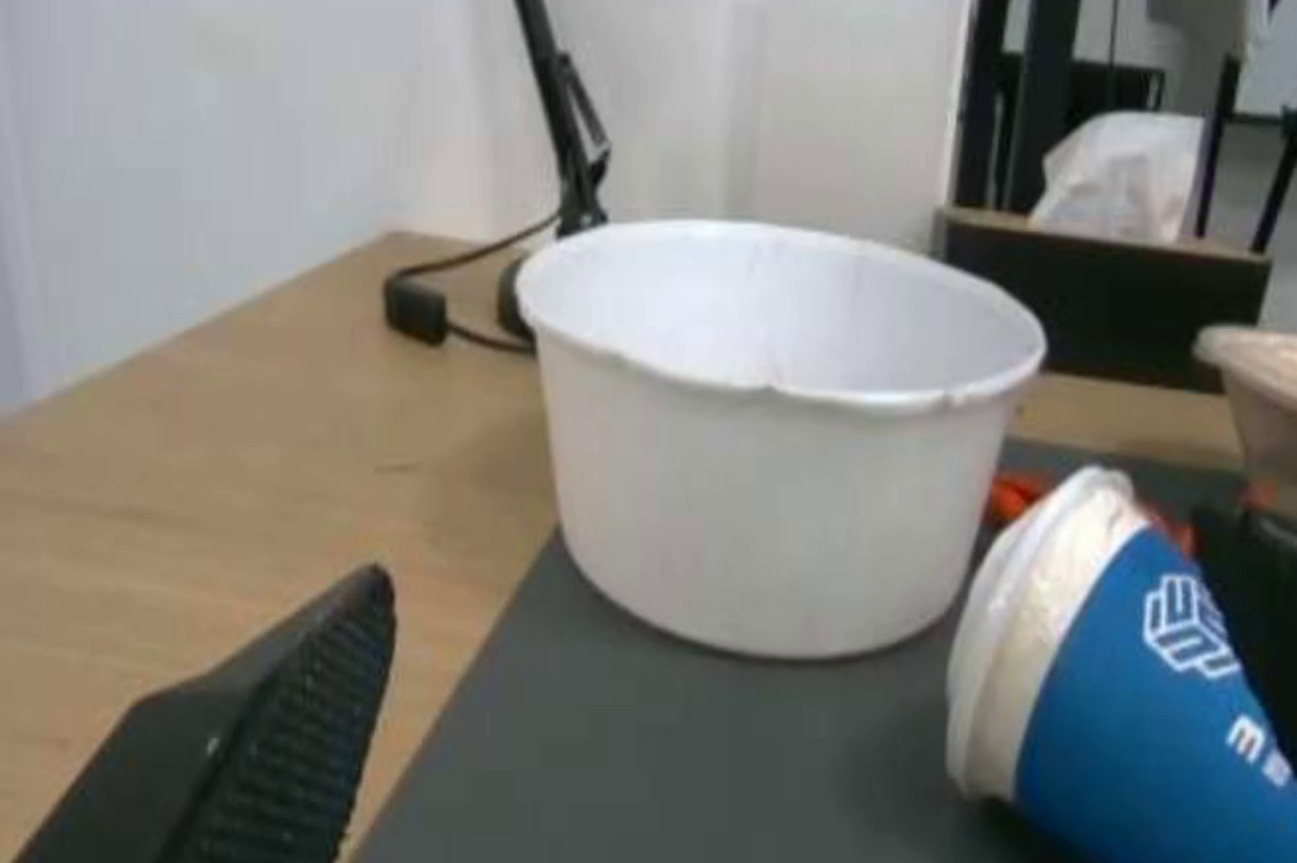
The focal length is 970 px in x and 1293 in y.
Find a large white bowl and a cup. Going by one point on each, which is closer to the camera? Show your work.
Large white bowl: at (783, 402), depth ~ 32.4 cm
Cup: at (1105, 713), depth ~ 25.5 cm
Depths: 25.5 < 32.4
Closer to the camera: cup
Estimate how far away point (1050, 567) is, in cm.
27.0
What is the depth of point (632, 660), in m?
0.370
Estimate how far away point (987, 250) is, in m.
0.693
